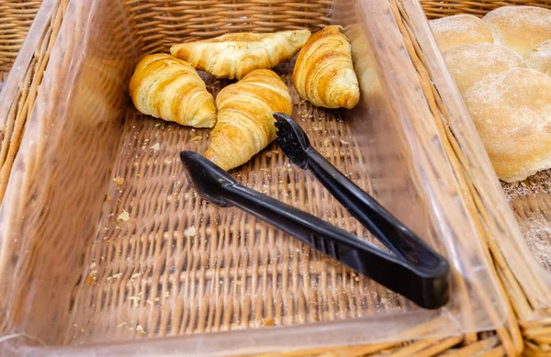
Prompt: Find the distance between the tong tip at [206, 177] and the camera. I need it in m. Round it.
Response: 0.56

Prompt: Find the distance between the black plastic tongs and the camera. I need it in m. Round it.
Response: 0.48

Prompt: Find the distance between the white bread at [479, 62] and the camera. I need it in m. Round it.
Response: 0.64

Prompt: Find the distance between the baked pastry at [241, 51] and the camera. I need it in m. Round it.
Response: 0.69

